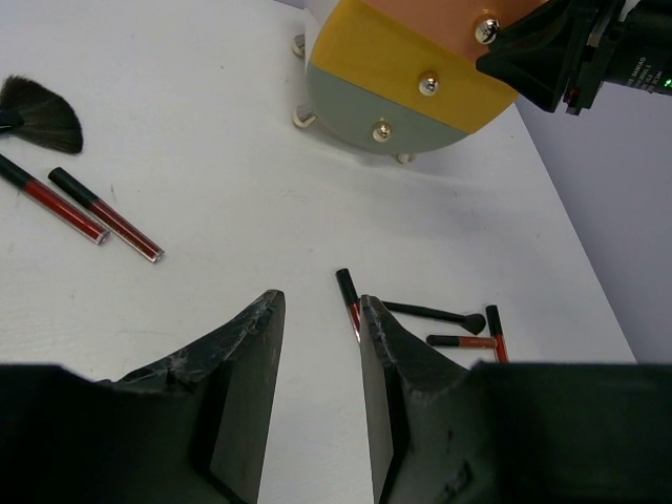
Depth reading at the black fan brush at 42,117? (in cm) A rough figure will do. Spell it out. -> Thirty-three centimetres
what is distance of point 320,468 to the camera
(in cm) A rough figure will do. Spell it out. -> Thirty-four centimetres
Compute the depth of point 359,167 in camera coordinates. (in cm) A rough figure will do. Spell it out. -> Fifty-one centimetres
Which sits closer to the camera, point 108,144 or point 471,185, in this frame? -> Point 108,144
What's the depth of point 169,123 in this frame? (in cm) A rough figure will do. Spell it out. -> Forty centimetres
